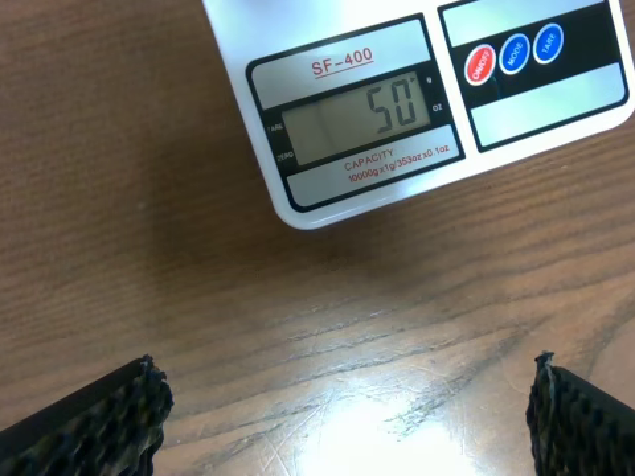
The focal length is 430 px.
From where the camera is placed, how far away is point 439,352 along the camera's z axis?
0.168 metres

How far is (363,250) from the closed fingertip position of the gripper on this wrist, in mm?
80

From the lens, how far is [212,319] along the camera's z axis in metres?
0.166

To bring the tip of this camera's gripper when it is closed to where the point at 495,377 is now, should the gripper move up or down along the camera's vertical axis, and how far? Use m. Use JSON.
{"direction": "down", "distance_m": 0.023}

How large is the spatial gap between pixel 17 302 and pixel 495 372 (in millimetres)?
184

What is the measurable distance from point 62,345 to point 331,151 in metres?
0.121

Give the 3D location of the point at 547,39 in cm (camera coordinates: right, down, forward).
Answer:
(8.7, -7.5, 15.4)

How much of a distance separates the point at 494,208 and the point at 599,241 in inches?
1.92

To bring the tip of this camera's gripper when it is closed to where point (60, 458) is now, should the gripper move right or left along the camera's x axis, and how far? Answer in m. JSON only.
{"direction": "left", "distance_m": 0.049}

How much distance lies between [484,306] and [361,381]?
0.058 metres

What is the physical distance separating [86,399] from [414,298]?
11.9cm

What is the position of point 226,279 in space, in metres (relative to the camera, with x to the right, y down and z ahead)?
(-0.034, 0.016, 0.167)

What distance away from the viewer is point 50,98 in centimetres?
16.8

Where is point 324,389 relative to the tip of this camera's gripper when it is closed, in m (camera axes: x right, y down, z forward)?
(-0.004, 0.025, 0.071)

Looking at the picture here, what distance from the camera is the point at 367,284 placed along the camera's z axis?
0.552ft

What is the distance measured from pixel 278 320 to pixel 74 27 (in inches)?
5.34

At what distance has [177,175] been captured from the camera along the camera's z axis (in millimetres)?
168

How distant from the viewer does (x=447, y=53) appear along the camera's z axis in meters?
0.152

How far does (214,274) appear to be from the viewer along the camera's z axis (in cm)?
16.7

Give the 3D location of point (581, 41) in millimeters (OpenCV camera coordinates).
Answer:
(101, -75, 155)

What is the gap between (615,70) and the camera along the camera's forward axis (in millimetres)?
157

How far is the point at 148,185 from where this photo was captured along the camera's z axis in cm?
16.7
